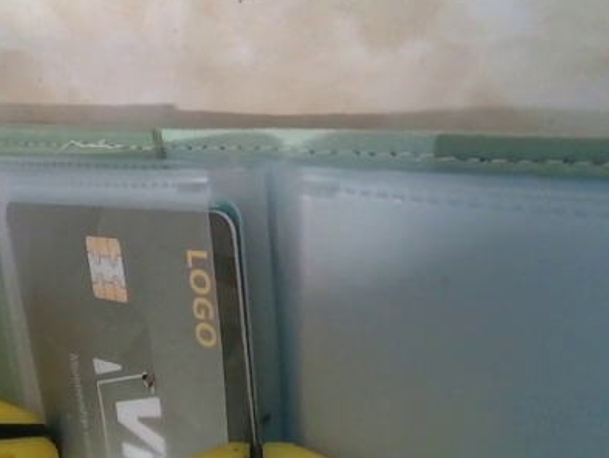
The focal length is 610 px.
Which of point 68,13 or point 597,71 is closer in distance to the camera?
point 597,71

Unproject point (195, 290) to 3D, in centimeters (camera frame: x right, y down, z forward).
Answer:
(-1.6, 0.9, 9.0)

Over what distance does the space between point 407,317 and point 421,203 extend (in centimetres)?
1.5

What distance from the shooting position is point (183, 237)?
0.090m

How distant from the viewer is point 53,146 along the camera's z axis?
0.359 feet

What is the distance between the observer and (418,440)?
8.1cm

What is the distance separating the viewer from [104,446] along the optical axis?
109 millimetres

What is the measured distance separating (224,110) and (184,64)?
1.0 centimetres

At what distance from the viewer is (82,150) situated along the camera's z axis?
10.5cm

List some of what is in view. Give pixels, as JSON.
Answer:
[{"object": "clear sleeve", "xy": [99, 184]}]

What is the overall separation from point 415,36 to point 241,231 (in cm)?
3.5

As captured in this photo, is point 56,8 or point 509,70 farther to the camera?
point 56,8

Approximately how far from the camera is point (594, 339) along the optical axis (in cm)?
7.0

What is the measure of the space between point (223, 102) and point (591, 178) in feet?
0.174

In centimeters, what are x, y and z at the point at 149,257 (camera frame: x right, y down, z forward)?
(-2.4, 0.4, 9.4)

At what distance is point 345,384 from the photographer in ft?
0.275

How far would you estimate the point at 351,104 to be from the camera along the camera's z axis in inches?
3.38
